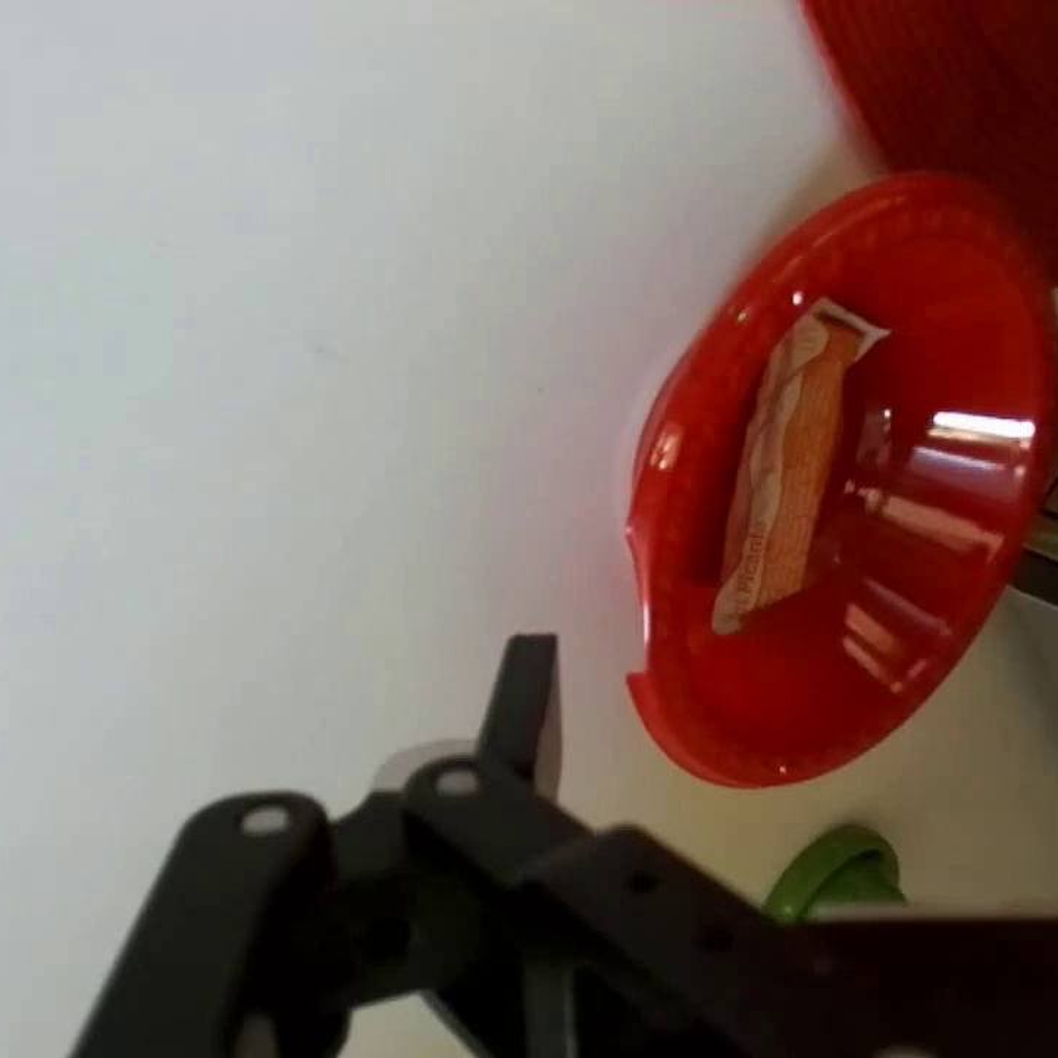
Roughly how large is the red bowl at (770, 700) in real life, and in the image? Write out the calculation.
Real size ≈ 14.5 cm
Opposite edges: (668, 755), (1003, 210)
Size in pixels = √((1003 - 668)² + (755 - 210)²) = 640 px
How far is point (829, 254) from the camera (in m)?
0.22
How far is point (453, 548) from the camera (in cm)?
23.2
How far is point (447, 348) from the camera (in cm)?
21.4
